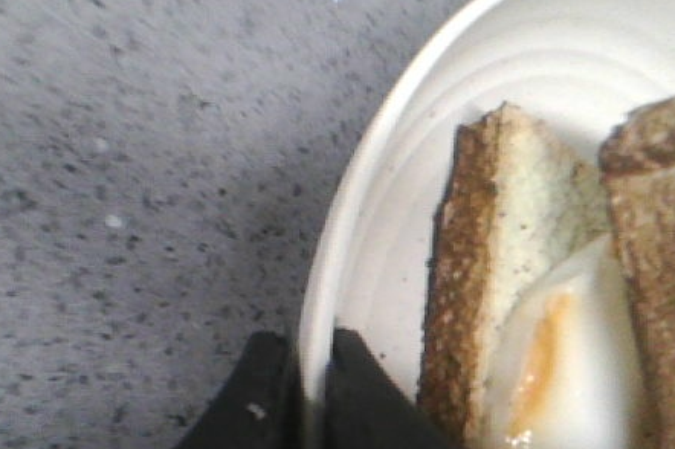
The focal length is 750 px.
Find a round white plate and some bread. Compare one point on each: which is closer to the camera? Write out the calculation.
Round white plate: pixel (587, 38), depth: about 18.1 cm
Bread: pixel (523, 202), depth: about 16.0 cm
Compare the depths: 16.0 < 18.1
Answer: bread
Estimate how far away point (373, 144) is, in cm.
12.6
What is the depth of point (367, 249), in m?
0.15
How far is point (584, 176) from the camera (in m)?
0.17
